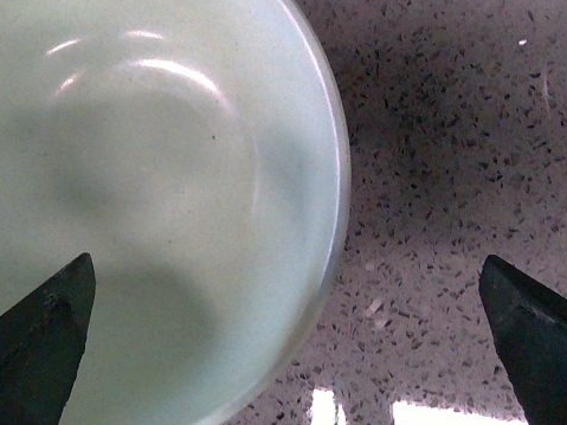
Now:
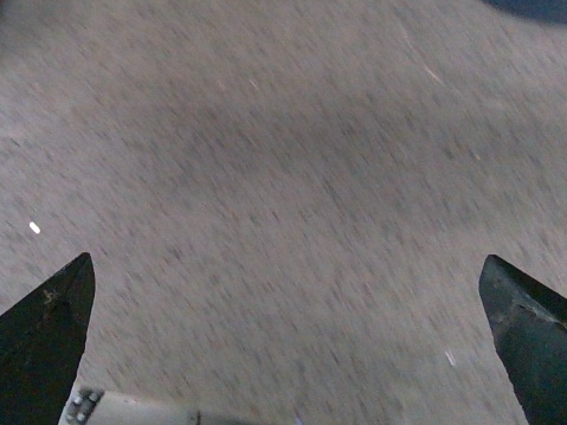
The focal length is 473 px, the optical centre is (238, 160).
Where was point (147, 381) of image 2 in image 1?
out of view
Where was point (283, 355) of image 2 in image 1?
out of view
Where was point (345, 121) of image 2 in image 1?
hidden
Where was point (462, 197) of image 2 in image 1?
out of view
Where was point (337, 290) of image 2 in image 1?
out of view
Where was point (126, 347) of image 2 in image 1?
out of view
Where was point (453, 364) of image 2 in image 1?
out of view
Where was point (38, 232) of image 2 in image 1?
out of view
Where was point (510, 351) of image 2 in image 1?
on the gripper
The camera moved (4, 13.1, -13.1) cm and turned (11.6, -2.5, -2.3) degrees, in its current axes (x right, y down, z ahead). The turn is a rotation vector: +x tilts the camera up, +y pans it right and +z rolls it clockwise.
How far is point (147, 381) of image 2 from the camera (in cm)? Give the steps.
In image 1: out of view, so can't triangulate
Estimated depth ~ 24.9 cm
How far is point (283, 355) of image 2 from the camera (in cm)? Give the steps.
In image 1: out of view, so can't triangulate
Estimated depth ~ 23.6 cm
